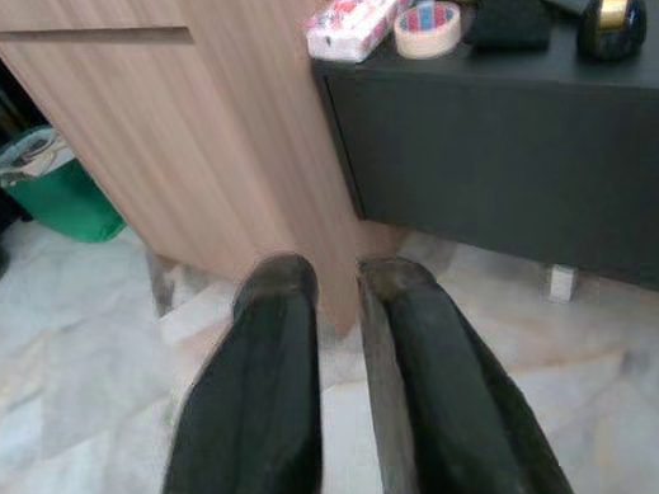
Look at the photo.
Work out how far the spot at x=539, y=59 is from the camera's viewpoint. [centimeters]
63 centimeters.

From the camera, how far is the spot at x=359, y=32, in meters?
0.70 meters.

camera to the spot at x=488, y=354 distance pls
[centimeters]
7 centimeters.

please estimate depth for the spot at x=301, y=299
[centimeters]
7 centimeters.

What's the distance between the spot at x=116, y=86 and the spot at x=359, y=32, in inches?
15 inches.

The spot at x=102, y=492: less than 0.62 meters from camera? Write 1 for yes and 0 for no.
0

